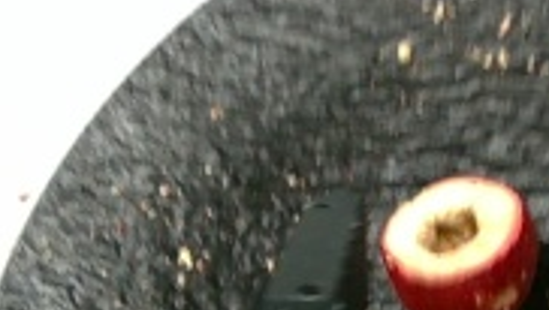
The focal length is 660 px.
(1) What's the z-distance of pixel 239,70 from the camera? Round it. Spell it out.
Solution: twenty-one centimetres
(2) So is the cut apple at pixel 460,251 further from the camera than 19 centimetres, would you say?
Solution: no
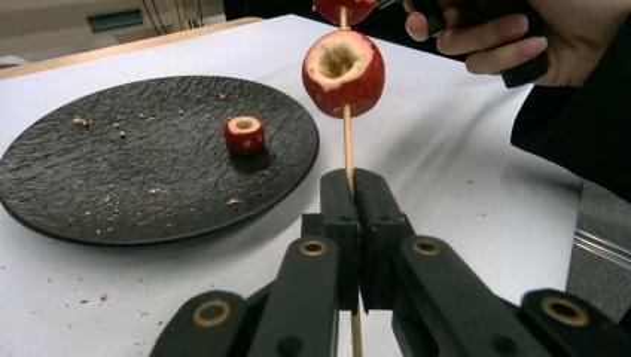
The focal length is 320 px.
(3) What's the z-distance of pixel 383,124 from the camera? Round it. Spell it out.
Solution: thirty-one centimetres
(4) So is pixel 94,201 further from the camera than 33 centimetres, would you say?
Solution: no
